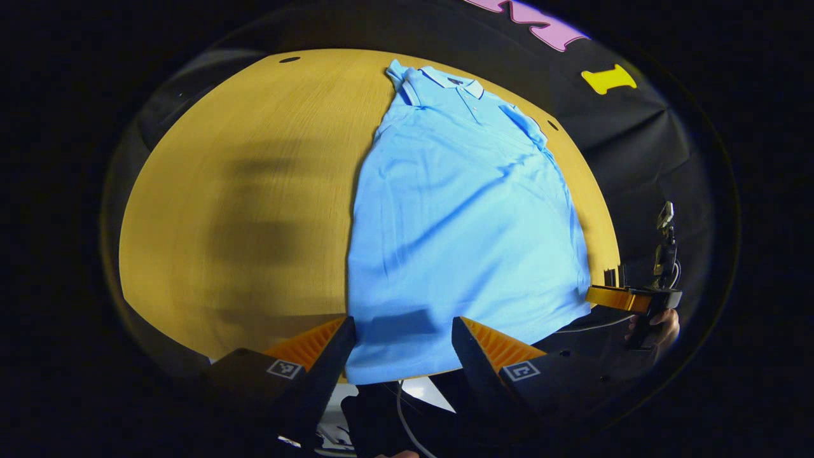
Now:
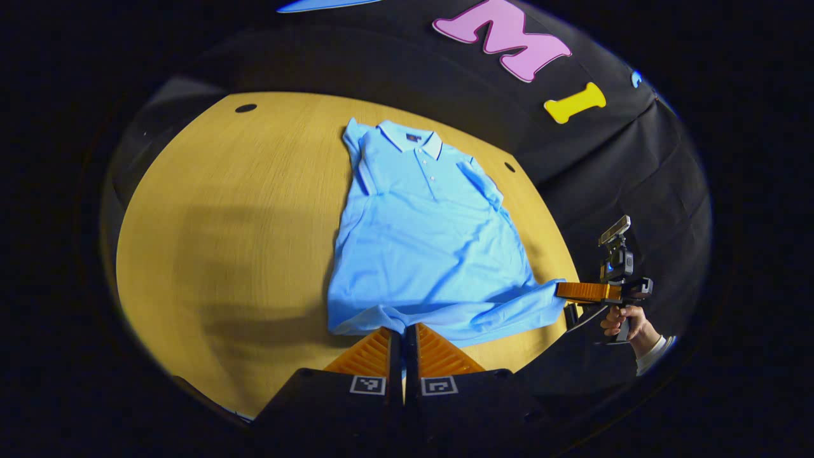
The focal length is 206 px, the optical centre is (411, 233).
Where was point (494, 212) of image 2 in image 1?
[538, 150]
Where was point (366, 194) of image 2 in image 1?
[409, 104]
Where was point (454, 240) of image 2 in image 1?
[498, 158]
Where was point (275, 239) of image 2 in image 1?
[312, 130]
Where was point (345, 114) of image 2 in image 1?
[387, 61]
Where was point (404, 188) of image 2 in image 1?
[447, 110]
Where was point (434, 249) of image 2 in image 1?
[478, 158]
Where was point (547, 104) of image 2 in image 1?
[584, 74]
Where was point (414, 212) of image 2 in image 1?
[457, 127]
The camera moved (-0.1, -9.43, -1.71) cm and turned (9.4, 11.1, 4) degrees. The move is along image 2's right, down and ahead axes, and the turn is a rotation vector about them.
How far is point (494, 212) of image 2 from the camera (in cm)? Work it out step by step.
Match in image 1: (538, 150)
Lens distortion: too large to triangulate
Depth ~ 41.4 cm
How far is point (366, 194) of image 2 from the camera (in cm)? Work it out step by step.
Match in image 1: (409, 104)
Lens distortion: too large to triangulate
Depth ~ 26.5 cm
